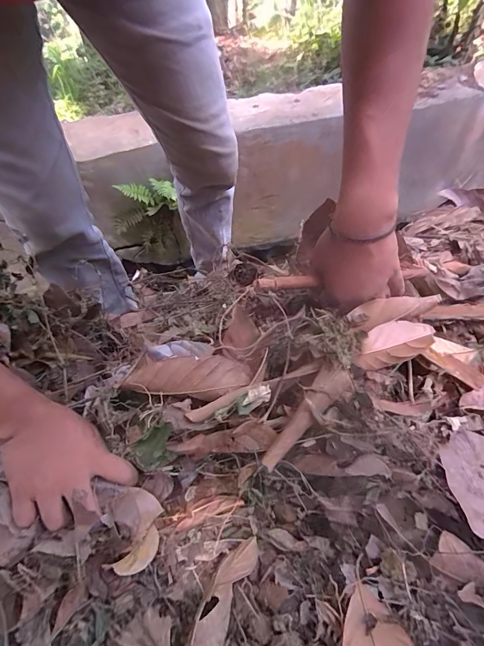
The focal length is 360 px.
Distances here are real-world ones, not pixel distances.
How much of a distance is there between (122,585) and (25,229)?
1.446 ft

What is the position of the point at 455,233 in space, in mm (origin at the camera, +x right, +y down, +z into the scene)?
(400, -167, 682)

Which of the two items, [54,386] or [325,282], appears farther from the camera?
[54,386]

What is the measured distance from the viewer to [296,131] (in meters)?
1.521

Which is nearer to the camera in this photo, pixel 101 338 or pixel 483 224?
pixel 101 338

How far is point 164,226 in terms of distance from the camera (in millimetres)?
1687

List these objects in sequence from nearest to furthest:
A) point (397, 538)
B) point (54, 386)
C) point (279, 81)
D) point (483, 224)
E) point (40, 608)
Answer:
point (397, 538) → point (40, 608) → point (54, 386) → point (483, 224) → point (279, 81)

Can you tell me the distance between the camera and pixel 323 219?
406 mm

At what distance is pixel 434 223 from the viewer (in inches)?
28.44

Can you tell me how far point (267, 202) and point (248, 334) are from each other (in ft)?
4.920

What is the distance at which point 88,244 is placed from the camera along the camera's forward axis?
22.56 inches

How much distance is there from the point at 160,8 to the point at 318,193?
4.394 feet

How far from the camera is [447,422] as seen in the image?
317 mm

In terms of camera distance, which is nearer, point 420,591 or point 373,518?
point 420,591

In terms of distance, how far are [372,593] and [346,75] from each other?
0.436m

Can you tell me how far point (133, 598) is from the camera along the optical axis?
13.13 inches

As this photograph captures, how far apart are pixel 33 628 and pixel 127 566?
0.128 m

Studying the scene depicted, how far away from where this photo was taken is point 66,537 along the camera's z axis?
14.12 inches

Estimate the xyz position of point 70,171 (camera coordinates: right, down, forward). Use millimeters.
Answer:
(-234, -208, 498)

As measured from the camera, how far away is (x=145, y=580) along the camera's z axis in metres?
0.351

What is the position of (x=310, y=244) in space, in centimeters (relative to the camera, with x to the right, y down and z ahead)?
(8.0, -9.2, 42.7)

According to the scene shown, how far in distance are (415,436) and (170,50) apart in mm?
523

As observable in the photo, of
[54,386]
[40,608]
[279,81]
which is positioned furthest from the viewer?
[279,81]
